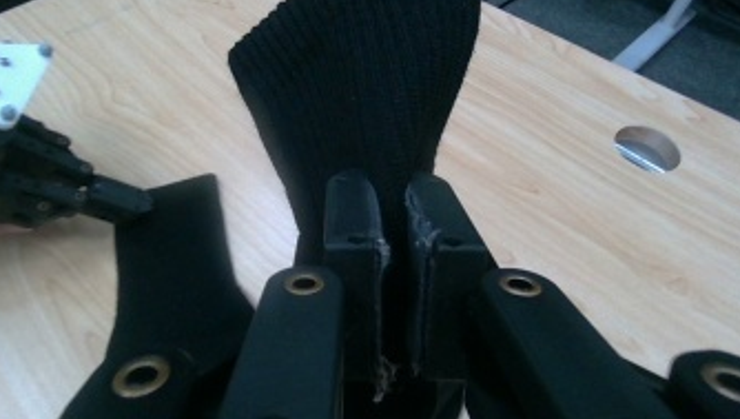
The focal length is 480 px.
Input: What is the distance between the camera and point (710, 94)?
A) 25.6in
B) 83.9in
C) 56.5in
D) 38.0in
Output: C
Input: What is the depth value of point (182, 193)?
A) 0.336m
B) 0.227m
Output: A
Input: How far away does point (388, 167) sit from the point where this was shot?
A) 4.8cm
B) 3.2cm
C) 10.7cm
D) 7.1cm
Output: C
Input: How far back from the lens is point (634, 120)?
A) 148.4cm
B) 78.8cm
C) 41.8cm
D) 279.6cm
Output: C
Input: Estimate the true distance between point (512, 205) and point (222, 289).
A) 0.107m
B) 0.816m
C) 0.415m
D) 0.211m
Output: D
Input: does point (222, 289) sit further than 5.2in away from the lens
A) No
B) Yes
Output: B
